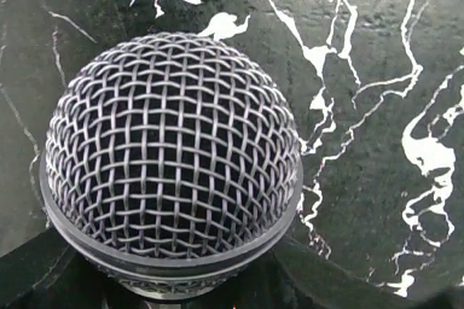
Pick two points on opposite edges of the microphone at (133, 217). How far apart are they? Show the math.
True size ~ 4.4 cm
Edge pixels: (40, 181), (248, 263)
Size in pixels = sqrt((248 - 40)**2 + (263 - 181)**2) = 224 px
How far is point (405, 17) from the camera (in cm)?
14.8
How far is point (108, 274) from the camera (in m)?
0.083
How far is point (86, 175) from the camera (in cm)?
8.5
